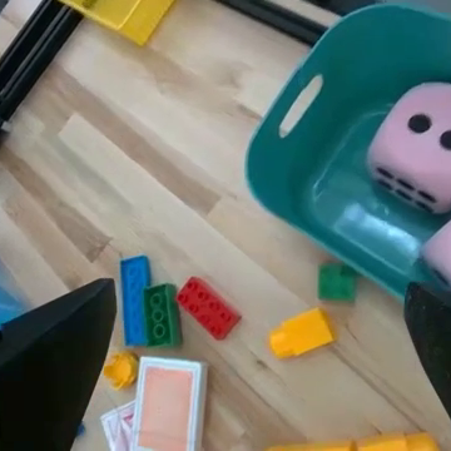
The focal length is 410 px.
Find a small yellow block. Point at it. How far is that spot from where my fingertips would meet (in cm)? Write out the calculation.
Where the fingertips would meet: at (263, 296), depth ≈ 10.9 cm
Small yellow block: at (119, 370), depth ≈ 43.9 cm
Ahead = object depth - fingertip depth = 43.9 - 10.9 = 33.0 cm
Right of the fingertips ≈ -12.4 cm
Down from the fingertips ≈ 13.6 cm
Straight-line distance = √(ahead² + right² + down²) = √(33.0² + (-12.4)² + 13.6²) = 37.8 cm
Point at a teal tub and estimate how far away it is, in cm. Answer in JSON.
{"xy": [395, 45], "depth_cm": 33.4}
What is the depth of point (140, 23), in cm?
52.6
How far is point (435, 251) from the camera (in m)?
0.303
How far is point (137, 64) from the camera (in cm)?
55.1
